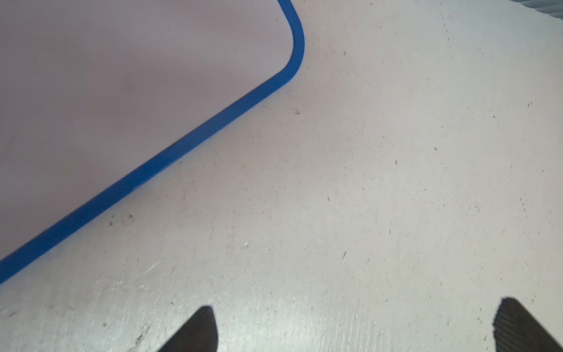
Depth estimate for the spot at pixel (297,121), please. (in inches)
6.3 inches.
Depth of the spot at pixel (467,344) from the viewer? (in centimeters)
23.9 centimeters.
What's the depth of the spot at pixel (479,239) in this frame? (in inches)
9.2 inches.
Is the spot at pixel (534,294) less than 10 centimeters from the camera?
No.
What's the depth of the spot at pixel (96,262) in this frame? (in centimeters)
13.5 centimeters.
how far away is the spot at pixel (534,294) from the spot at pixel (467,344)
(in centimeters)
10.2 centimeters.
